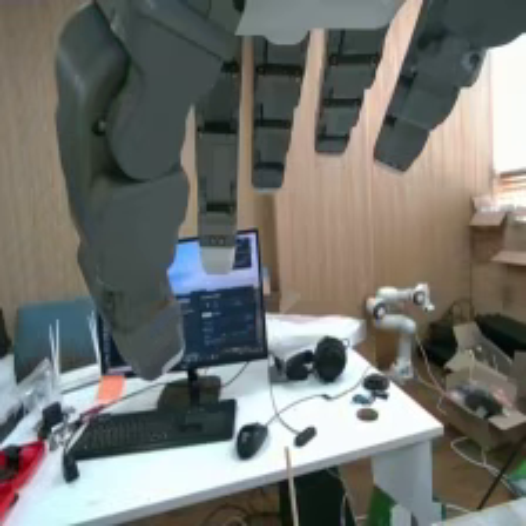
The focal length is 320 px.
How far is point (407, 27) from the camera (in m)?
2.820
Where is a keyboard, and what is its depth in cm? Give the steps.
Position in the image: (106, 435)
Endpoints: (81, 438), (233, 419)
Apparent size = √((233 - 81)² + (438 - 419)²) = 153 px
Physical size ≈ 42.6 cm
Depth = focal length × physical size / apparent size = 320 × 42.6 / 153 = 89.1 cm
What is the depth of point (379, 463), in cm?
80.0
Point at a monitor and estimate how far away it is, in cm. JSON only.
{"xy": [224, 315], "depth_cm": 105.8}
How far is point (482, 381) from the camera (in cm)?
207.2
